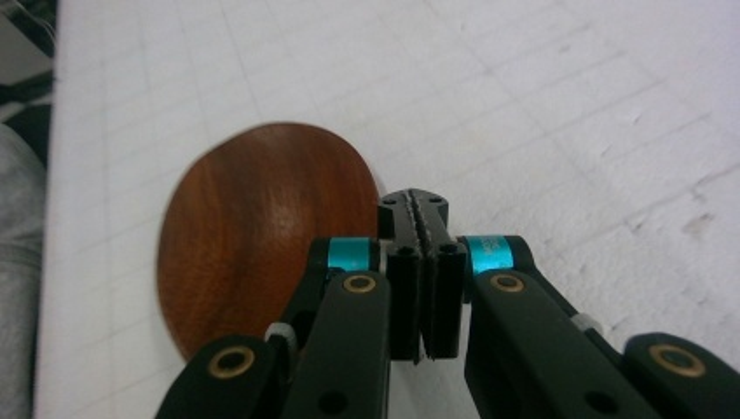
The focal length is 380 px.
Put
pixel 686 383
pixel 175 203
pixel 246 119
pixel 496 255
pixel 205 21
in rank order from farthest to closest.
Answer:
pixel 205 21 > pixel 246 119 > pixel 175 203 > pixel 496 255 > pixel 686 383

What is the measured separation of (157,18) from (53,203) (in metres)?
0.12

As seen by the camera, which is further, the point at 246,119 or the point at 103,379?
the point at 246,119

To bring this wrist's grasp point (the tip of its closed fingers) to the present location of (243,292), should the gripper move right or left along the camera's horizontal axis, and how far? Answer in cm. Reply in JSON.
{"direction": "left", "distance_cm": 4.5}

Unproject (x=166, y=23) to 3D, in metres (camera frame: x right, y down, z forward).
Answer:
(-0.116, -0.105, 0.214)

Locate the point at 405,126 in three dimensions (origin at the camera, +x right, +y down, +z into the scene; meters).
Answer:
(0.014, -0.032, 0.148)

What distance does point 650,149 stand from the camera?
0.12 m

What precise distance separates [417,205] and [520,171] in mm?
59

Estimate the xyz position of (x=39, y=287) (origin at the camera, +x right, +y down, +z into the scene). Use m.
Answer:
(-0.125, 0.030, 0.142)

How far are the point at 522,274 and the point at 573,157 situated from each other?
79 millimetres

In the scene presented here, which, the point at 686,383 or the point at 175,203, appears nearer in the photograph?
the point at 686,383

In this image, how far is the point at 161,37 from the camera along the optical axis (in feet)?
0.68

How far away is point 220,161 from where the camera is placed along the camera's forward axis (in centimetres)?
13.3

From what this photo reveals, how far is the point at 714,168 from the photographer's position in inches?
4.66

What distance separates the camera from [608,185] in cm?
12.2

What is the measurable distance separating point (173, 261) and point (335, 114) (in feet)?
0.27

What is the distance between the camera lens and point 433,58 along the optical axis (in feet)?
0.54

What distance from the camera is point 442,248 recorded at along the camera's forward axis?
0.07 meters

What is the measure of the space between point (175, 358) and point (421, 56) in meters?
0.15

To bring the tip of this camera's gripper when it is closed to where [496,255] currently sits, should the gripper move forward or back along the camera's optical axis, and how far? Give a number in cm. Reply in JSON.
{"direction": "back", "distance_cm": 3.9}

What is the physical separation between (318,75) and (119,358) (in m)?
0.13

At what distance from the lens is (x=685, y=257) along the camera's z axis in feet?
0.35

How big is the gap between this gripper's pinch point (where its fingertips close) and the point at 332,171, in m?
0.03

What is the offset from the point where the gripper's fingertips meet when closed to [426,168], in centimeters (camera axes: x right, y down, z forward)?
(1.2, -2.1, 2.4)

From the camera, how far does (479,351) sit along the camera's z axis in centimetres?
6.8

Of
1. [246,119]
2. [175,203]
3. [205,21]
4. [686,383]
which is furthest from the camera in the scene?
[205,21]

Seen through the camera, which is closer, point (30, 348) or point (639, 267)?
point (639, 267)
